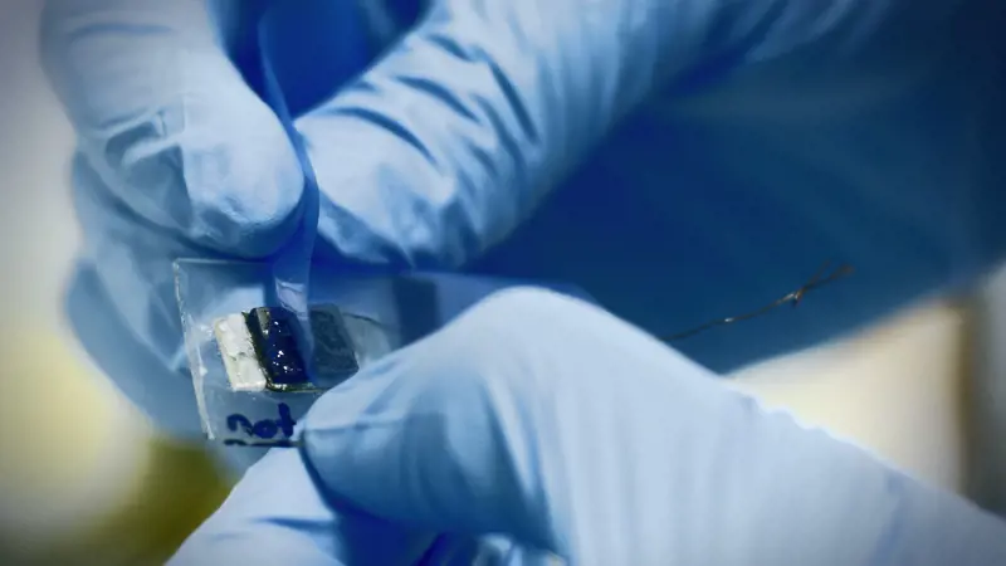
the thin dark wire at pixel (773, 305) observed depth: 8 in
